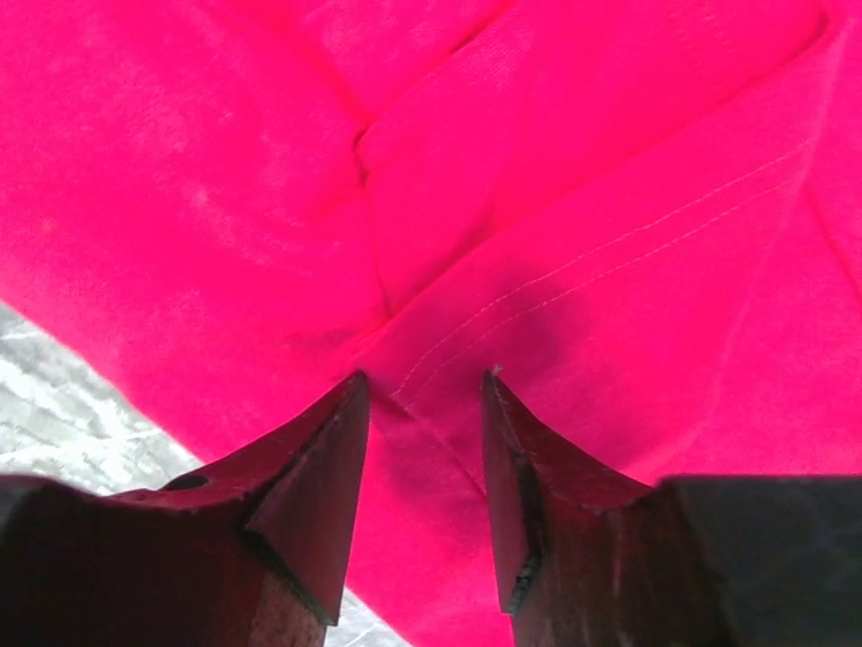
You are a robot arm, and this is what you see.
Question: I want to know the distance between the gripper fingertips and the cloth at (264, 198). Answer in m. Just the number.
Answer: 0.065

